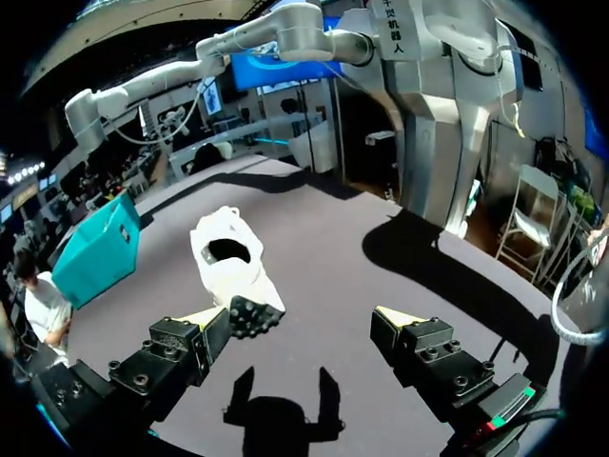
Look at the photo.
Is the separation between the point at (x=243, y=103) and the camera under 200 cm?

no

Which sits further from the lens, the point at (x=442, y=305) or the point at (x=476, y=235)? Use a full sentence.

Between the point at (x=476, y=235) and the point at (x=442, y=305), the one lying at greater depth is the point at (x=476, y=235).

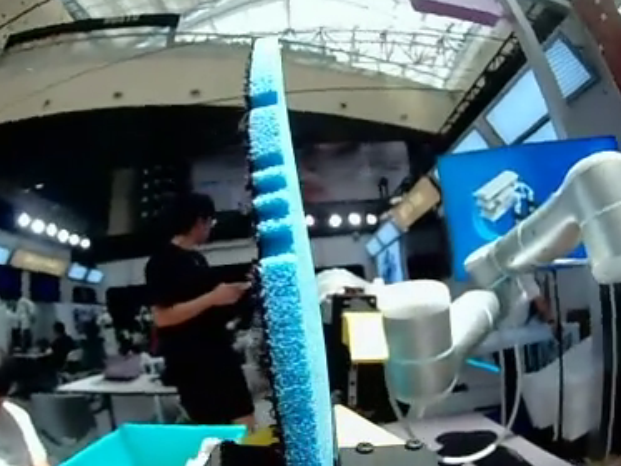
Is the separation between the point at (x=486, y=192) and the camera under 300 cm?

yes

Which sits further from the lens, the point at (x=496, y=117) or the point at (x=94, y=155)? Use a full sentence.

Between the point at (x=94, y=155) and the point at (x=496, y=117), the one lying at greater depth is the point at (x=94, y=155).

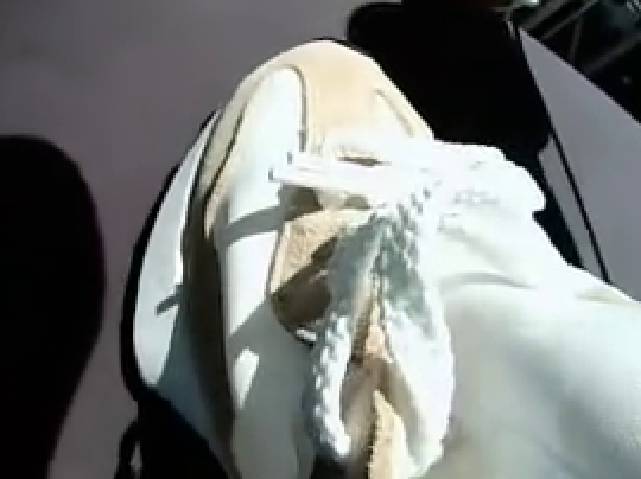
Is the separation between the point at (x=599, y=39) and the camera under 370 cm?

yes

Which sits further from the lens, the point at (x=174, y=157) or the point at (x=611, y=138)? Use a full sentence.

Between the point at (x=611, y=138) and the point at (x=174, y=157), the one lying at greater depth is the point at (x=611, y=138).

